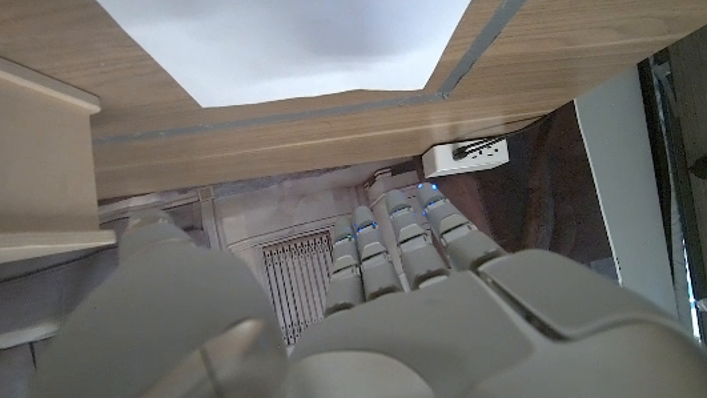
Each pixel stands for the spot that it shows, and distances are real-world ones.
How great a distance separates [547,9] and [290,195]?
47.7 cm

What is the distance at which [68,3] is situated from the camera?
156mm

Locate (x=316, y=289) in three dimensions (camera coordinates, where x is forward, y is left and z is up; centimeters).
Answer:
(58.6, 7.7, -16.9)

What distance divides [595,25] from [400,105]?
0.179m

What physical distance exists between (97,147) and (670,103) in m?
2.117

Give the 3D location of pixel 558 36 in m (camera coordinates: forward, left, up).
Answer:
(0.276, -0.178, 0.129)

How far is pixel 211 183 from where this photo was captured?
0.572 meters

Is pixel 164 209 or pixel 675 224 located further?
pixel 675 224

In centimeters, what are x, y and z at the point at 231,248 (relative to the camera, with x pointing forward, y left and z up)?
(57.7, 24.6, -9.2)

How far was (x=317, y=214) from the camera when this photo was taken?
0.609 m

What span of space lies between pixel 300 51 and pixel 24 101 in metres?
0.191

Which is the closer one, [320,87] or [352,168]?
[320,87]

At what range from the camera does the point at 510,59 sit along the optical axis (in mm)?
302

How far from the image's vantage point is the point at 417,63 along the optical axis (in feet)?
0.886

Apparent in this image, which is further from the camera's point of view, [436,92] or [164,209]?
[164,209]

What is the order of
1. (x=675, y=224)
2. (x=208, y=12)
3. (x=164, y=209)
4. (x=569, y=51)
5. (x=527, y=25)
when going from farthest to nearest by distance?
(x=675, y=224), (x=164, y=209), (x=569, y=51), (x=527, y=25), (x=208, y=12)

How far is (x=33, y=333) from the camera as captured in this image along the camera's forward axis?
0.542 m

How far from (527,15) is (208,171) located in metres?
0.463

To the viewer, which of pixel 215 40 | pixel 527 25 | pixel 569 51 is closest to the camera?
pixel 215 40

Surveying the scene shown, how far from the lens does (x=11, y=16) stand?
15.8cm

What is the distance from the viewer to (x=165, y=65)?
21.6 cm

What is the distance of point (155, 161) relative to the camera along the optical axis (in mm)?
409

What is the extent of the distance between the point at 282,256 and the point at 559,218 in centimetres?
59.1
